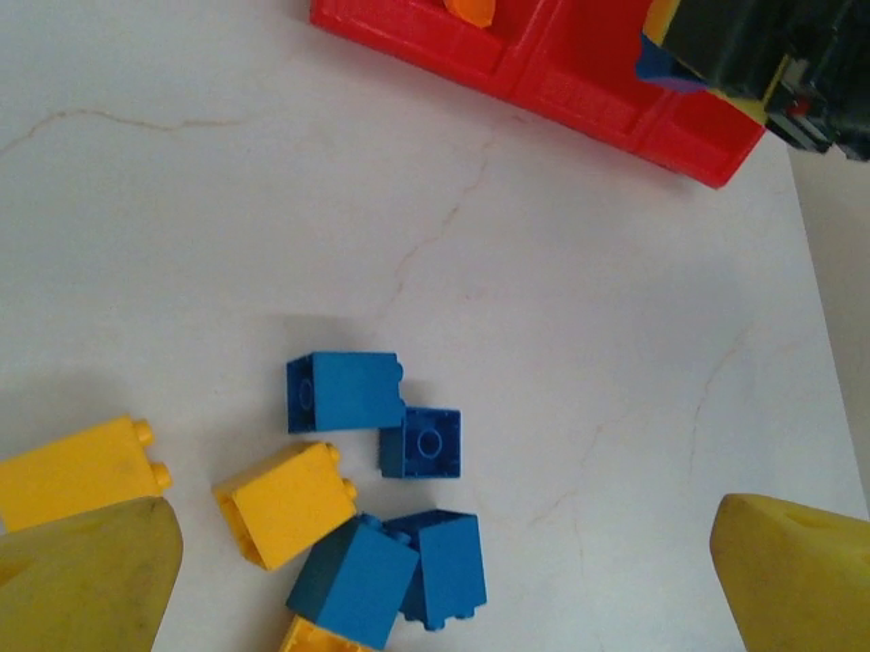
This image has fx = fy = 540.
Robot self-check: advance 71 millimeters in gripper direction; still short of the blue brick located at (422, 448)?
Yes.

The gripper needs to line up with the blue brick located at (422, 448); what side-to-side move does that take (millimeters)?
9 to the left

Along the line the hand is pointing, how far ahead of the fingertips does the yellow brick located at (288, 501) lie (millimeters)? Just the number.
77

Is the yellow brick located at (288, 501) positioned to the left or right of the gripper in this frame?
left

Could you estimate how far the blue lego located at (340, 390) is from the fingertips of the gripper (millimeters)? Just the number.
126

